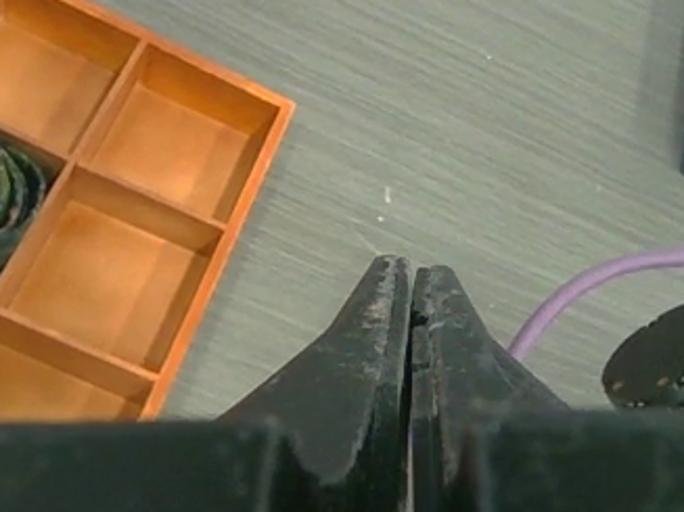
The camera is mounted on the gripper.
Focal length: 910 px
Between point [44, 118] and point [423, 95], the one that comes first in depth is point [44, 118].
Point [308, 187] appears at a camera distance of 21.6 inches.
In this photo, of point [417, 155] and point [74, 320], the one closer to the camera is point [74, 320].
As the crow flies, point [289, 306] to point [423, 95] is 7.1 inches.
